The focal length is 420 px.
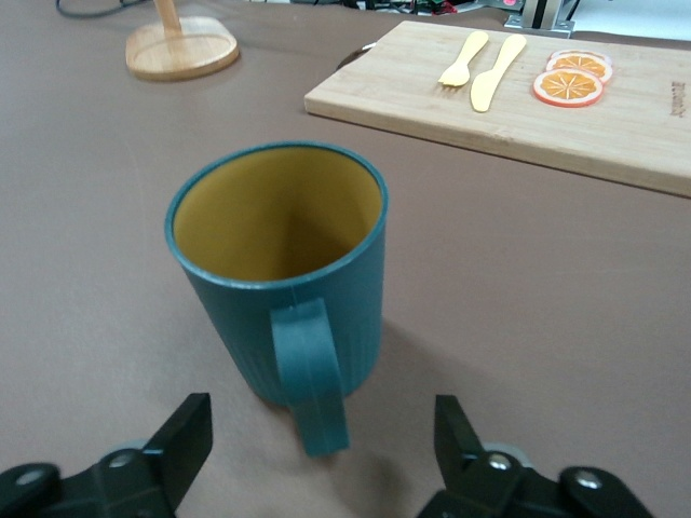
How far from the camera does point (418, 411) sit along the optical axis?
0.195 meters

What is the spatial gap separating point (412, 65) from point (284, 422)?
1.252ft

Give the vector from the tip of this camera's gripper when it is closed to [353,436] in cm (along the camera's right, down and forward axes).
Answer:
(1.2, 1.6, 2.4)

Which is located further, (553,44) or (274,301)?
(553,44)

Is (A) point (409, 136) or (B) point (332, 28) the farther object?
(B) point (332, 28)

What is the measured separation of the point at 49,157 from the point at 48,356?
0.782ft

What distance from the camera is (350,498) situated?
171 mm

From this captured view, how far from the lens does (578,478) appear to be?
0.098 meters

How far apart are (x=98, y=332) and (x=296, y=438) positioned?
13.4cm

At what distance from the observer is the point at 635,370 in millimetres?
203

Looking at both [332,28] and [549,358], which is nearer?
[549,358]

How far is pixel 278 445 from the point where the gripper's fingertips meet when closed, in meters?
0.037

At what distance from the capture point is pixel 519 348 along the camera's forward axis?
21.5 cm

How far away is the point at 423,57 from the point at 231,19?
360 mm

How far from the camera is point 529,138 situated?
0.325m

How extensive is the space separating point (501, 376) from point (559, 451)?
0.132 feet

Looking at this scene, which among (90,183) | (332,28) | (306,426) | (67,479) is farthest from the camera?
(332,28)

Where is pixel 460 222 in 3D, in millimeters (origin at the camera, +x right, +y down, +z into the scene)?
(76, -28, 285)

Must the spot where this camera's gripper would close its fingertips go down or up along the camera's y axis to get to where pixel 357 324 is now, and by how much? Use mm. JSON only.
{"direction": "up", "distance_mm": 39}

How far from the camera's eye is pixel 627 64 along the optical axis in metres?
0.410

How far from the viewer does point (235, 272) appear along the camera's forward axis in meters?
0.207

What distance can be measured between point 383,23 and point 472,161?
0.365 meters

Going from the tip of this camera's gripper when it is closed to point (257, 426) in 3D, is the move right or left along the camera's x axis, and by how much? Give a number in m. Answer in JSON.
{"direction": "left", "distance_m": 0.032}

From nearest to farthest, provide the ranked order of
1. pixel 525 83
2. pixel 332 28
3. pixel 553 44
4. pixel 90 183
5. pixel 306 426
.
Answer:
pixel 306 426
pixel 90 183
pixel 525 83
pixel 553 44
pixel 332 28

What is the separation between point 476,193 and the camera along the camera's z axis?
30.6 centimetres

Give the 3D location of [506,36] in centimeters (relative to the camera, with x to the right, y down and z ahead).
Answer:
(18.0, -25.9, 47.3)

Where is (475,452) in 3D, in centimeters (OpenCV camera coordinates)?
(3.5, 5.2, 11.5)
